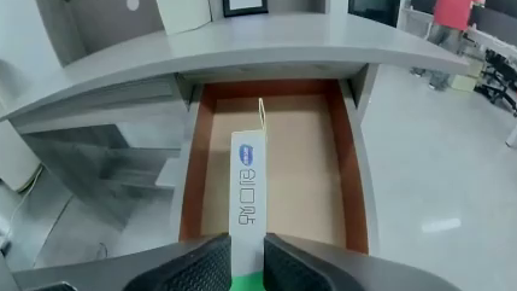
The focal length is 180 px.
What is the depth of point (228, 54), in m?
0.121
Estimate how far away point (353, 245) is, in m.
0.154
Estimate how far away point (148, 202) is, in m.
0.866
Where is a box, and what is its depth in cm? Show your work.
Position in the image: (248, 144)
Edges: (229, 204), (265, 204)
Apparent size = 265 - 229 = 36 px
Physical size: about 2.2 cm
Depth = focal length * physical size / apparent size = 180 * 2.2 / 36 = 11.0 cm
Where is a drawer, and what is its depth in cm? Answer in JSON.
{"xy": [318, 176], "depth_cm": 20.7}
